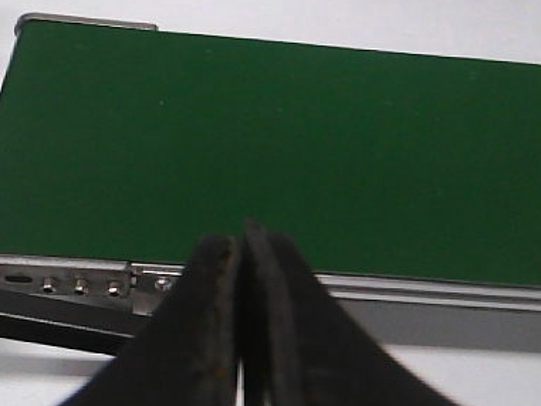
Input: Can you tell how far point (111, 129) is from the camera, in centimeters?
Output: 35.1 centimeters
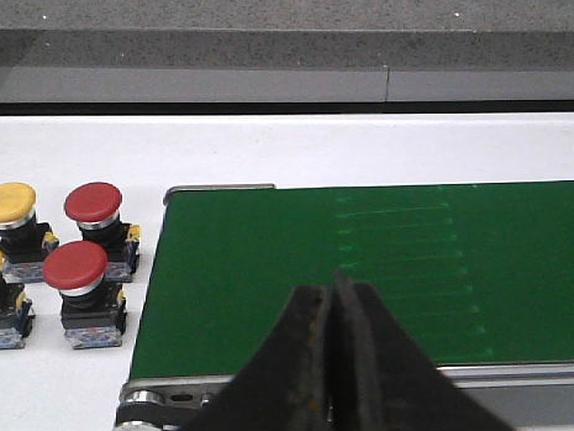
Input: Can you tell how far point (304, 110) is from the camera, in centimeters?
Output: 63.3 centimeters
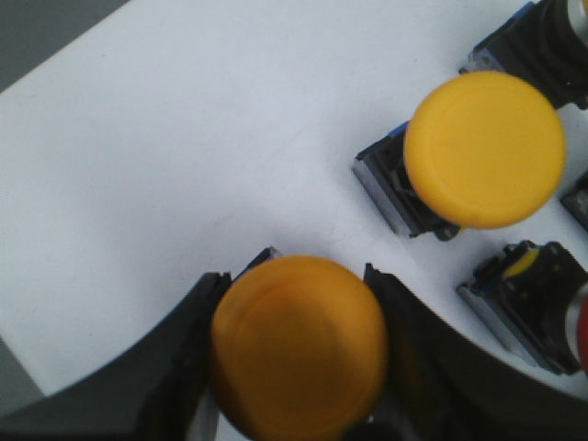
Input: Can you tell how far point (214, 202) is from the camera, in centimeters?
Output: 18.1 centimeters
